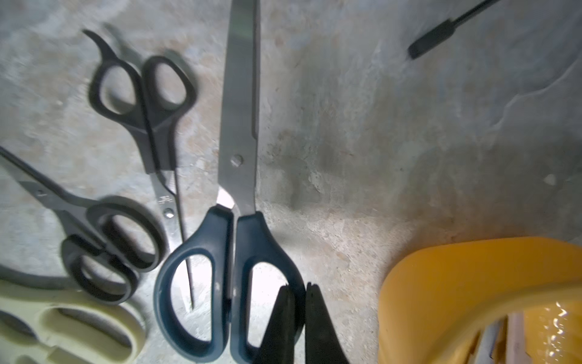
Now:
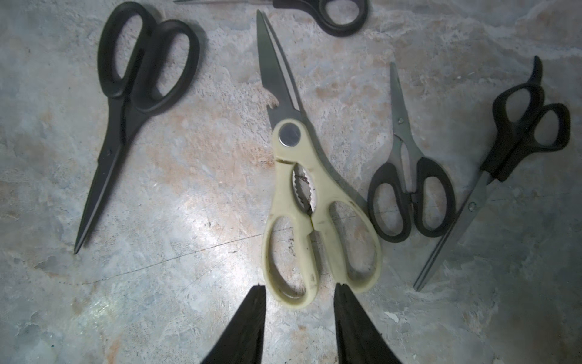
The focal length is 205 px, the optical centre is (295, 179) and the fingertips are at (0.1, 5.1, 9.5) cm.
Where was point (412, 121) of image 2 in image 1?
[59, 180]
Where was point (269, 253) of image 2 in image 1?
out of view
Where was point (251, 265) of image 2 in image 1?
out of view
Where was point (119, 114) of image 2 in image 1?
out of view
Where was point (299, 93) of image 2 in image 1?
out of view
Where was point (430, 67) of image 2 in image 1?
[25, 116]
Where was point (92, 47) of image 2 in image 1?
out of view
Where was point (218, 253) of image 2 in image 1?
out of view
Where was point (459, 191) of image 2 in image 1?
[154, 205]
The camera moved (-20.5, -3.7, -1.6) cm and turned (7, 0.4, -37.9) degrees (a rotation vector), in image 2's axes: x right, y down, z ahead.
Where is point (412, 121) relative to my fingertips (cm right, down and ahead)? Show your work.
Same point in image 1: (59, 180)
Lens distortion: small
Without the rotation = (59, 180) rotated by (-7, -0.4, 37.9) degrees = (104, 61)
Parallax in x = 104 - 412 = -308 px
Pixels from centre = 104 - 295 = -191 px
Depth = (focal length * move right - pixels from centre * move ahead) / parallax = (205 * (-20.5) - (-191) * (-1.6)) / (-308) = (-4202.5 - 305.6) / (-308) = -4508.1 / (-308) = 14.6 cm
Right of the camera ~ 8.3 cm
Down from the camera ~ -3.8 cm
From the fingertips = (right, down, depth) - fingertips = (8.3, -3.8, 14.6) - (0.1, 5.1, 9.5) = (8.2, -8.9, 5.1) cm
Would closing now pinch that exact spot? no
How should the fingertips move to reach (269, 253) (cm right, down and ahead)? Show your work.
Same point in image 1: out of view, so can't triangulate
Depth ~ 15.2 cm
Right of the camera ~ -2.0 cm
Down from the camera ~ 5.1 cm
From the fingertips = (right, down, depth) - fingertips = (-2.0, 5.1, 15.2) - (0.1, 5.1, 9.5) = (-2.1, 0.0, 5.7) cm
Would closing now pinch that exact spot? no
